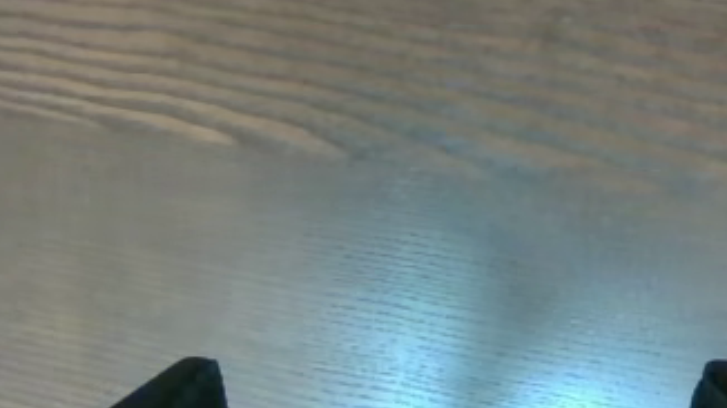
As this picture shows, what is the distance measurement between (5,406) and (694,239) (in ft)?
1.303

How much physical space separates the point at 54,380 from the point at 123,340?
51mm

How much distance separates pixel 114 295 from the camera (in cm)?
42.6

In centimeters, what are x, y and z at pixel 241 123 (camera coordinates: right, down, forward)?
(-6.2, -4.3, 38.9)

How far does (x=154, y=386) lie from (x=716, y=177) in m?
0.313

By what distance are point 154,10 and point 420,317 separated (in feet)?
0.700

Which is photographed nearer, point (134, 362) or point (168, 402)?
point (168, 402)

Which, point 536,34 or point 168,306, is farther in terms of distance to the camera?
point 168,306

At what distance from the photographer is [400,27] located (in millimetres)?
358

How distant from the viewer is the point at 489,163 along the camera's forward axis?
359mm

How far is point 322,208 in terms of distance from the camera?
38.5 centimetres

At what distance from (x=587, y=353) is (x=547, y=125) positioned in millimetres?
117

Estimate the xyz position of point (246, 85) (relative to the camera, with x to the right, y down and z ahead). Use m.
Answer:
(-0.060, -0.062, 0.385)

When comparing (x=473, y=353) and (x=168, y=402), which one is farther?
(x=473, y=353)

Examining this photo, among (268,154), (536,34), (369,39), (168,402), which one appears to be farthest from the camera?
(268,154)

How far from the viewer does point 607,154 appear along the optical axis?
343 mm

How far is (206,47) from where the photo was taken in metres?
0.387

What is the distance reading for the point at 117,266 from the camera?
1.386ft

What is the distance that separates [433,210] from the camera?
1.214 ft

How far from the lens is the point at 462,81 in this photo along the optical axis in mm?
355

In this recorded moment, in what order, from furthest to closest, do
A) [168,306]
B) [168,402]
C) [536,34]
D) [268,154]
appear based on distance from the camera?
[168,306], [268,154], [536,34], [168,402]

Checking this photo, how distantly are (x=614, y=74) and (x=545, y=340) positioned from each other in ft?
0.452

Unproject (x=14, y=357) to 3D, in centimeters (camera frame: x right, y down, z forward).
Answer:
(-19.8, 8.7, 45.0)
